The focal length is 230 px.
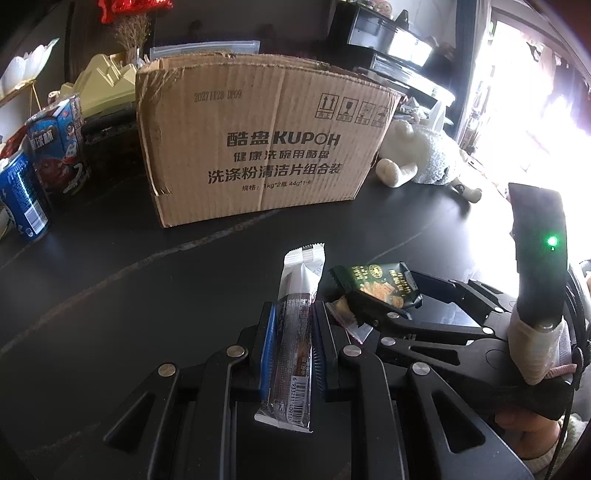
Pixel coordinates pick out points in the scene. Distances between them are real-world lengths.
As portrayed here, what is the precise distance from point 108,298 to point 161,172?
116 mm

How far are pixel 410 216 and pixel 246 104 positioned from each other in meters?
0.265

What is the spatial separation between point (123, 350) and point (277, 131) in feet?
0.691

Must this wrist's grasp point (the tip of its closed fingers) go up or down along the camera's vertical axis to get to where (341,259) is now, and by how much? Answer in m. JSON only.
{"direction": "up", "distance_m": 0.027}

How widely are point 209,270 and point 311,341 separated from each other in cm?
11.4

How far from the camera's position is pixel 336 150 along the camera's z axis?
0.669ft

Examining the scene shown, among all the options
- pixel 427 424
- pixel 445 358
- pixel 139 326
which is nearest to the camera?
pixel 427 424

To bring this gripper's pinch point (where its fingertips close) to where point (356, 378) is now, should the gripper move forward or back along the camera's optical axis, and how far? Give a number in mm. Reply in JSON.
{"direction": "back", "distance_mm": 66}

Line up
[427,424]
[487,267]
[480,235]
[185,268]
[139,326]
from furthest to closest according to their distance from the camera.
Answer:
1. [480,235]
2. [487,267]
3. [185,268]
4. [139,326]
5. [427,424]

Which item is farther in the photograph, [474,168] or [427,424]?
[474,168]

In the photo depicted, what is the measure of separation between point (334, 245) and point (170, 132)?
0.598 feet

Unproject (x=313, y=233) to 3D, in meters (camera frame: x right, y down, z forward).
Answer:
(0.021, -0.018, 0.233)

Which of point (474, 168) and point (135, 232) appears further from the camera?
point (474, 168)

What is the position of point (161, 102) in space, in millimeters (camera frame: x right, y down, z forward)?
(-86, -98, 107)

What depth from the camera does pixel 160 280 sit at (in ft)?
0.549

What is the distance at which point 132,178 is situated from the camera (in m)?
0.240

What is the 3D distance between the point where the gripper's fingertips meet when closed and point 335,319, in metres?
0.051

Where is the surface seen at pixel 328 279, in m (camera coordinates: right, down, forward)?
(0.032, 0.025, 0.200)

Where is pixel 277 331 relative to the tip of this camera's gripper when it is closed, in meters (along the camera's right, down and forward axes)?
(-0.007, 0.008, -0.016)

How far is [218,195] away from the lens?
19.6 centimetres

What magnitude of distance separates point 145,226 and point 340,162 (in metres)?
0.212

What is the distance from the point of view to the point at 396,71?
107.3 cm

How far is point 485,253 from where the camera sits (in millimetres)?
292

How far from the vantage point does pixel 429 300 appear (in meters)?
0.206

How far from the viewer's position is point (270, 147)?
176 mm

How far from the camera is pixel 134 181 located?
237mm

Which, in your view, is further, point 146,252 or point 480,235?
point 480,235
